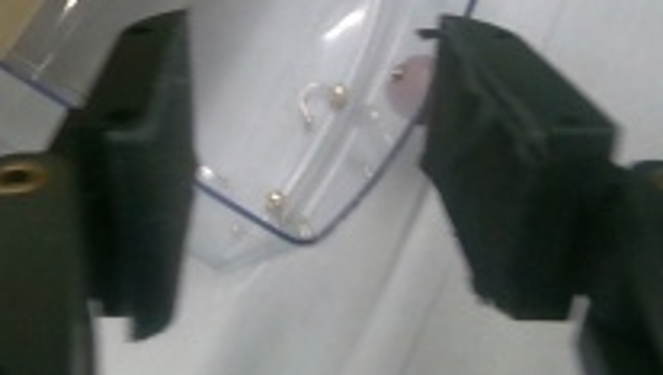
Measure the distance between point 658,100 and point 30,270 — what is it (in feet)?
0.675

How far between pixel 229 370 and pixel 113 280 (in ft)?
0.305

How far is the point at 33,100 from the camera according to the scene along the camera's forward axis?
0.613 ft

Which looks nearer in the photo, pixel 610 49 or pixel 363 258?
pixel 363 258

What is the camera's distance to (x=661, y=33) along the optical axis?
0.230m

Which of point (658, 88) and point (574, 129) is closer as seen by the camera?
point (574, 129)

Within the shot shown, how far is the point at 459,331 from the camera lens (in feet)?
0.610

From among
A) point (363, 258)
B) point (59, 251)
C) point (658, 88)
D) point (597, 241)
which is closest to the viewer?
point (59, 251)

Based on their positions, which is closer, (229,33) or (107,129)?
(107,129)

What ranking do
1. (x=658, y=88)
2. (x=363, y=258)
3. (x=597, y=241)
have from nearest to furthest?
(x=597, y=241) < (x=363, y=258) < (x=658, y=88)

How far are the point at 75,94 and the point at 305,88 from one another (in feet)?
0.217

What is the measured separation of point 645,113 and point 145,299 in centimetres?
18.0

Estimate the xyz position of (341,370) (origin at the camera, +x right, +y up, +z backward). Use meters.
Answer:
(0.002, -0.045, -0.177)

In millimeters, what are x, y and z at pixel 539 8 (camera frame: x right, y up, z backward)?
(66, 58, -226)

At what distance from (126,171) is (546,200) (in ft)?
0.163

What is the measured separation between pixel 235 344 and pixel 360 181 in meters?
0.056

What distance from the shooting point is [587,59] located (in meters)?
0.222

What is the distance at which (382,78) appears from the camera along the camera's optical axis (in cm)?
20.7

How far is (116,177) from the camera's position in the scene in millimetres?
80

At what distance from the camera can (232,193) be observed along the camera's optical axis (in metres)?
0.186

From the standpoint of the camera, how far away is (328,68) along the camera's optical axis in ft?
0.671

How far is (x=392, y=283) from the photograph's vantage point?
187 millimetres

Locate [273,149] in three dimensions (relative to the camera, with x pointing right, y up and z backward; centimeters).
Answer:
(-1.6, 1.1, -19.3)
